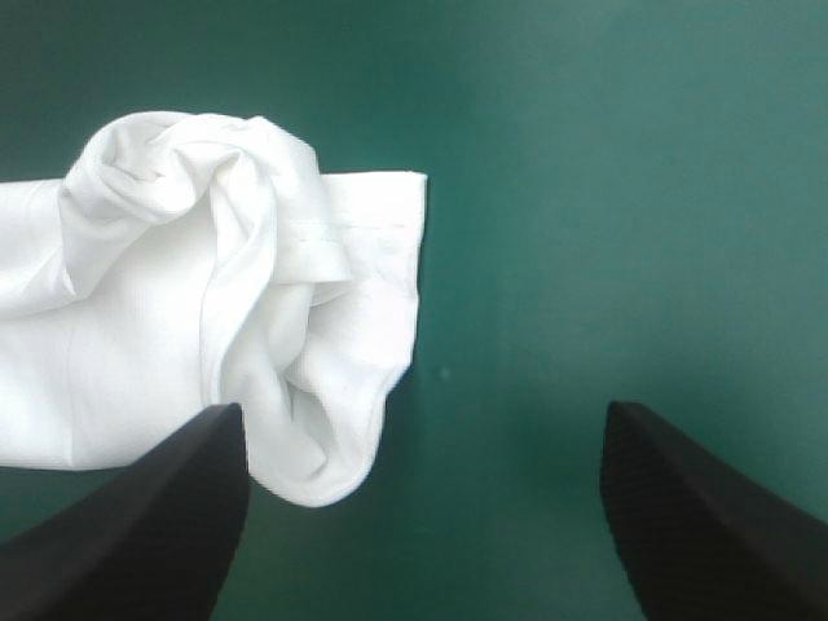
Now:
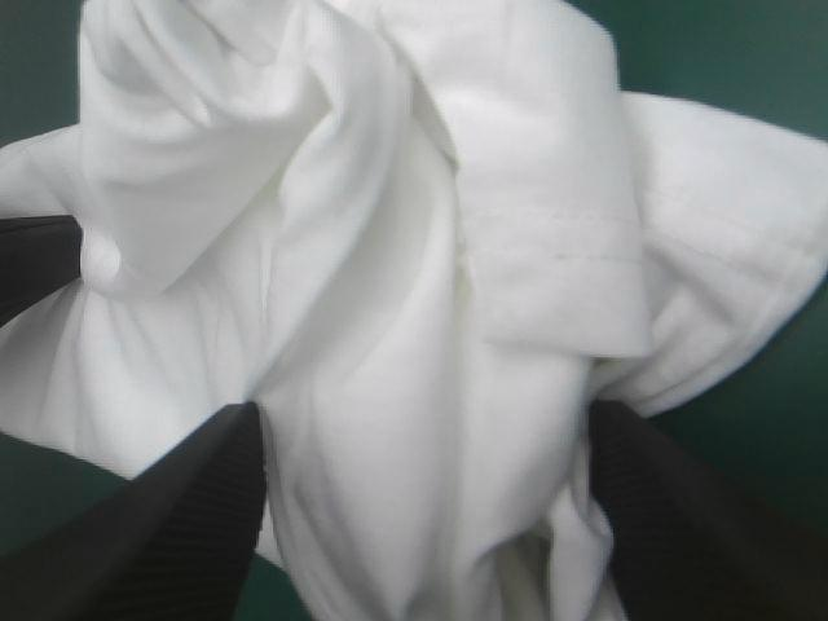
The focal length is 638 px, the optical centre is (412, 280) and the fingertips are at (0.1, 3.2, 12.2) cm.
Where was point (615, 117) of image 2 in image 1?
[319, 184]
